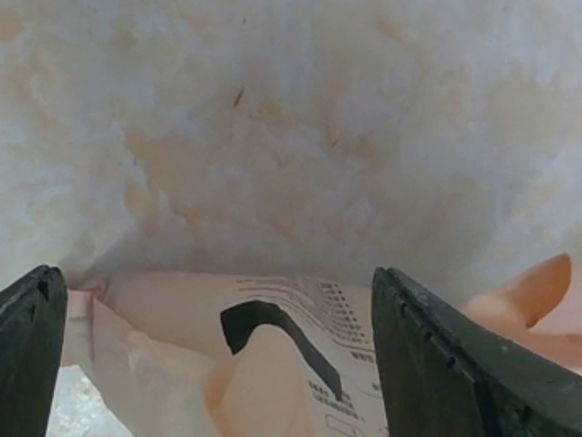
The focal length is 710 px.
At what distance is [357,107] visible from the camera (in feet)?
1.146

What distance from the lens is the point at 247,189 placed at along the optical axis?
13.25 inches

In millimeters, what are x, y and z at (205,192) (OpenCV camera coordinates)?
(-41, -12, 328)

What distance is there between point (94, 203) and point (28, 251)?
35mm

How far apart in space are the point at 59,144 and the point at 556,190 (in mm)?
278

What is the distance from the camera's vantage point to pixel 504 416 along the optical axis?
0.087m

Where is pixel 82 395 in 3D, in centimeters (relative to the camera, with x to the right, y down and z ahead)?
(-9.9, 8.4, 32.9)

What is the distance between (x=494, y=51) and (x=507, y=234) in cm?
10.4

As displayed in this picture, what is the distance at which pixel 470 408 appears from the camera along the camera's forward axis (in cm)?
9.7

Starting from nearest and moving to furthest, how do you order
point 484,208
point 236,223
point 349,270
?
point 236,223 < point 349,270 < point 484,208

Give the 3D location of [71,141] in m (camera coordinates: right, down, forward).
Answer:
(-0.095, -0.033, 0.295)

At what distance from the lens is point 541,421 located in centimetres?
7.8

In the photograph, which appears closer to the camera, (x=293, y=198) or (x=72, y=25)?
(x=72, y=25)

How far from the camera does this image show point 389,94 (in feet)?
1.165

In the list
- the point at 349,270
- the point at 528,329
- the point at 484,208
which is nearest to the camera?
the point at 528,329

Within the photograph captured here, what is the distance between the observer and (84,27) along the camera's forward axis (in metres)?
0.285

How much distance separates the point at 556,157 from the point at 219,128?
20.2cm

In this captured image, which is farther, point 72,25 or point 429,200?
point 429,200

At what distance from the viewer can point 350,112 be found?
0.349 m

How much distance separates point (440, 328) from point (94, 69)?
22.3 centimetres

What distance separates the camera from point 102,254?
314 mm

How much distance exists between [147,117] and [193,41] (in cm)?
3.9

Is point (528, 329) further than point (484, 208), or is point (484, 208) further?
point (484, 208)
